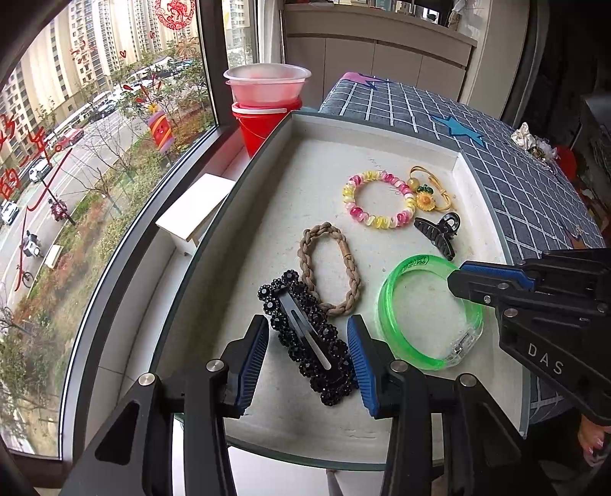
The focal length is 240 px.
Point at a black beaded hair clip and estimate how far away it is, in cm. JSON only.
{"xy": [312, 342], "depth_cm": 12.1}
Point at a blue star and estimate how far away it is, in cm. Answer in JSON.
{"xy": [457, 129], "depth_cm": 32.7}
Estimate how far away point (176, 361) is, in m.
0.104
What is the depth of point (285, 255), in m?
0.162
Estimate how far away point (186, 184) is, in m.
0.838
